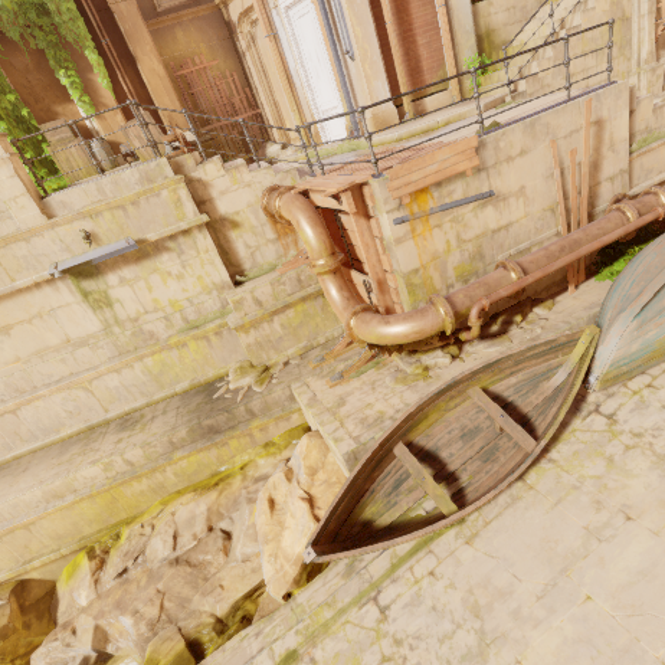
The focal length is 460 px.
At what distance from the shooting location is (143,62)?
45.7 feet

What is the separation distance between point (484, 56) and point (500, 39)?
67 centimetres

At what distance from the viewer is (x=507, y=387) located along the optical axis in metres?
7.50

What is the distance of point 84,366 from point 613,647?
1063 cm

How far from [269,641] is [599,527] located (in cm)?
487

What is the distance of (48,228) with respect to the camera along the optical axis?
9.51 metres

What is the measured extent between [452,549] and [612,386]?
3664 millimetres

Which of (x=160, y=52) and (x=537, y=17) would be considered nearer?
(x=537, y=17)

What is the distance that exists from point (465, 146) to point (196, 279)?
6102 mm

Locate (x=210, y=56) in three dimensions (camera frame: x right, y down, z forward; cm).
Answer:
(-376, -869, 1593)

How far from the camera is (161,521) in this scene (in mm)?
9070

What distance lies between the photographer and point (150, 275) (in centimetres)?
1018

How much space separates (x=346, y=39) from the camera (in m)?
12.0

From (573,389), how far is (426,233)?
3435 mm

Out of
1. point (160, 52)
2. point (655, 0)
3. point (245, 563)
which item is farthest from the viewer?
point (160, 52)

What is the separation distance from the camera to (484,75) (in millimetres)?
12883

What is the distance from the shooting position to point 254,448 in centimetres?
968

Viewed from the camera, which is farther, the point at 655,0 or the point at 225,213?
the point at 655,0

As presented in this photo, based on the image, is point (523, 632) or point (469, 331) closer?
point (523, 632)

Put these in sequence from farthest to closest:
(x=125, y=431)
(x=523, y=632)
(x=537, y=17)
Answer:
(x=537, y=17)
(x=125, y=431)
(x=523, y=632)

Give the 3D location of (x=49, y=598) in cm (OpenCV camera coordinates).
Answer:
(-581, 554, 965)

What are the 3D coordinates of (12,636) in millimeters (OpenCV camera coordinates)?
(-6021, 5799, 8831)

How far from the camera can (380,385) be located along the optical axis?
8381 millimetres
